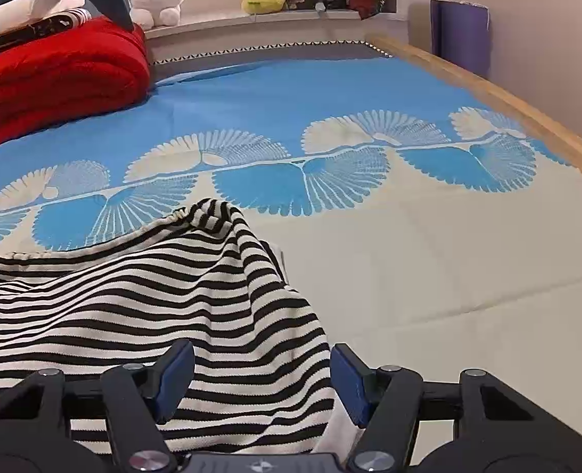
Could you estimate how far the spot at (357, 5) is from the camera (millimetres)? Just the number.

1326

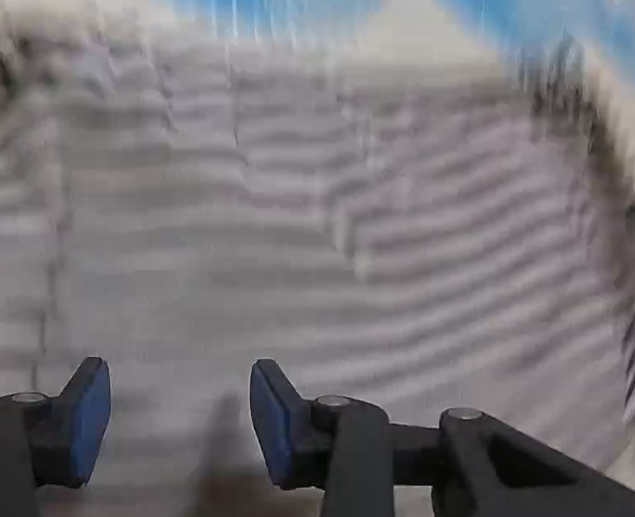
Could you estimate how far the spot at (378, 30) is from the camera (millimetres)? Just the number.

414

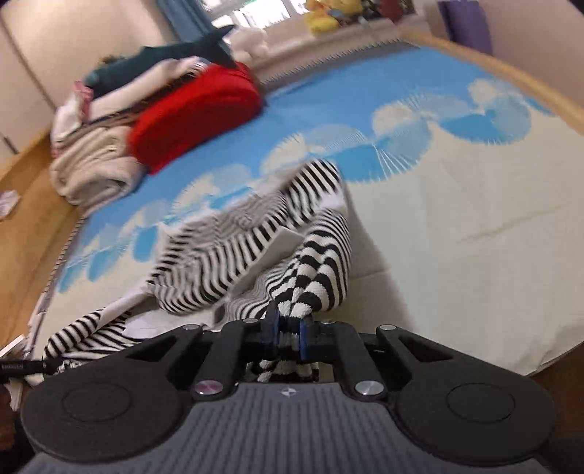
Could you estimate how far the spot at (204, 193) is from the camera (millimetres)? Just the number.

757

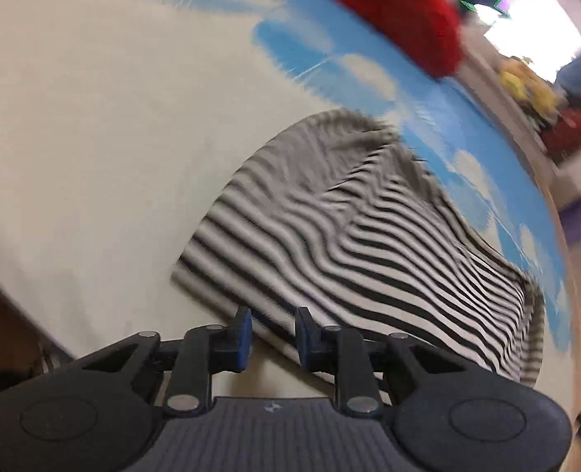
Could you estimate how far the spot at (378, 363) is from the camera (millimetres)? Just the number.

90

